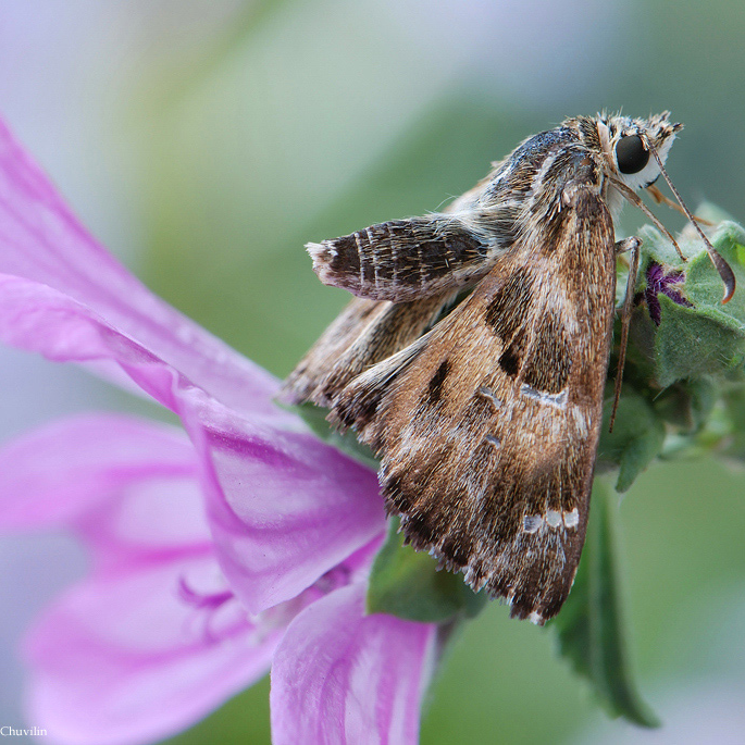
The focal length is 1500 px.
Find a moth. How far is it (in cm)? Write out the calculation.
Location: (495, 352)
Edges: (442, 561), (567, 121)
Apparent span = √((567 − 442)² + (561 − 121)²) = 457 px
Actual span ≈ 1.4 cm
Distance from the camera = focal length × actual span / apparent span = 1500 × 1.4 / 457 = 4.6 cm
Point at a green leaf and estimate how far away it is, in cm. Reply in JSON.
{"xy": [601, 619], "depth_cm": 5.6}
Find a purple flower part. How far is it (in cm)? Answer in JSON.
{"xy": [239, 458], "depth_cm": 4.7}
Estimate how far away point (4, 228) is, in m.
0.052
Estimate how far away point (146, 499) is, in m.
0.066
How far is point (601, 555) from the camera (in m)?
0.056
